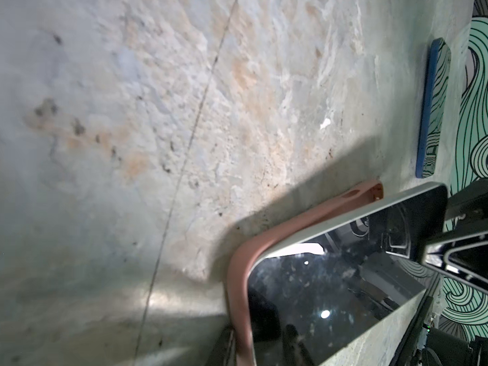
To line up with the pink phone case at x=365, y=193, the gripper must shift right.
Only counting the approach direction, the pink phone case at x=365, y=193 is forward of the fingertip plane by 3.0 inches.
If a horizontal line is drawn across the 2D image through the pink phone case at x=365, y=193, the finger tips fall below it.
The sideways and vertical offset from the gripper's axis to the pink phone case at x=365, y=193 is 2.9 inches right and 1.0 inches up.
